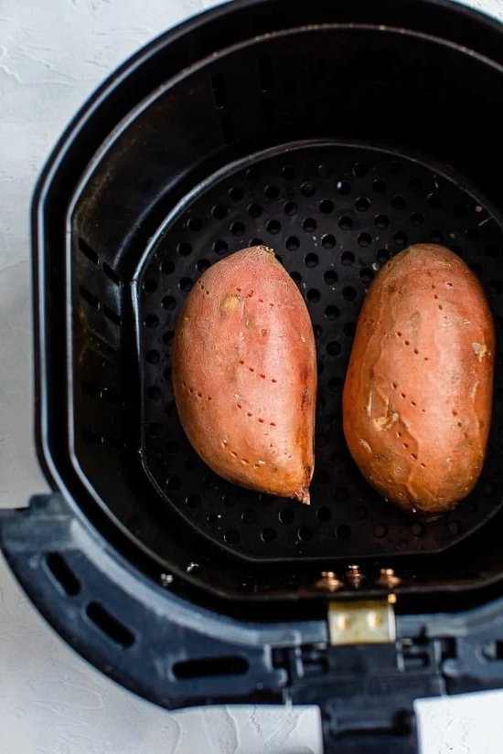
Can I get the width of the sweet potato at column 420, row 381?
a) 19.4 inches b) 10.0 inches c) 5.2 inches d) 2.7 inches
d
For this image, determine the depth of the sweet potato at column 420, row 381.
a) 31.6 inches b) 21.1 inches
b
